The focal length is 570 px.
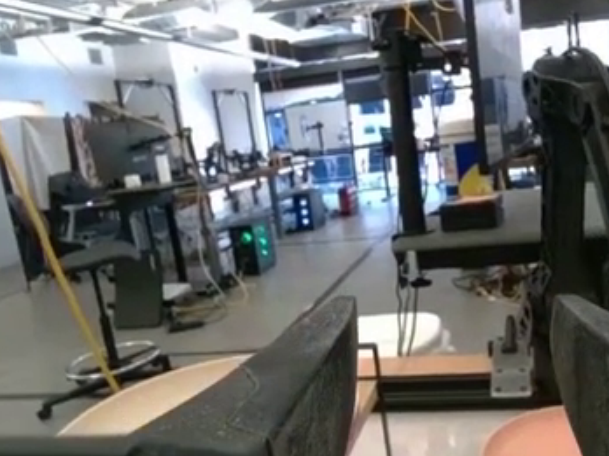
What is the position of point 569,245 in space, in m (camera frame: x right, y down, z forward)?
(0.301, 0.020, 0.604)

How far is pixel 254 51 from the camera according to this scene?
580.8cm

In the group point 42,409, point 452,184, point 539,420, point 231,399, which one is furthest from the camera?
point 42,409

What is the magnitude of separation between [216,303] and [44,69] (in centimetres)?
324.1

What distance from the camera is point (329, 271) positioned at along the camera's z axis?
4.604m

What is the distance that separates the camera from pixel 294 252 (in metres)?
5.370

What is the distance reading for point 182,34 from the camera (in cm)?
564.4

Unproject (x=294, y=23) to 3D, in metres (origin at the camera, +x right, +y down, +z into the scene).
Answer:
(-0.076, -2.049, 5.775)

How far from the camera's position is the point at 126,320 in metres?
3.887

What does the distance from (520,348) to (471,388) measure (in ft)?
0.405

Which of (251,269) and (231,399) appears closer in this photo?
(231,399)

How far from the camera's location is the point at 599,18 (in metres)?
5.058

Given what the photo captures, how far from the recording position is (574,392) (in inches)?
3.42

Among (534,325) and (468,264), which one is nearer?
(534,325)

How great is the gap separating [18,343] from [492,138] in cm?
393.7

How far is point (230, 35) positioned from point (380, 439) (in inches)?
221.45

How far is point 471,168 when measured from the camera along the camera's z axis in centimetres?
122.1

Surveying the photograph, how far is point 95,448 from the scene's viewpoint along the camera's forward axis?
0.128 feet

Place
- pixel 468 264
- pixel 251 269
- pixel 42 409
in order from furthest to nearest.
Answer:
pixel 251 269 > pixel 42 409 > pixel 468 264

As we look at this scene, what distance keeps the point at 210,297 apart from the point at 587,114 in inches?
158.69

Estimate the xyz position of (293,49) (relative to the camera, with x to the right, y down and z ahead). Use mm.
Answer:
(-93, -1804, 5841)

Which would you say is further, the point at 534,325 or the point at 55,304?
the point at 55,304

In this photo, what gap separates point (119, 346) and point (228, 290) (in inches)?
45.55
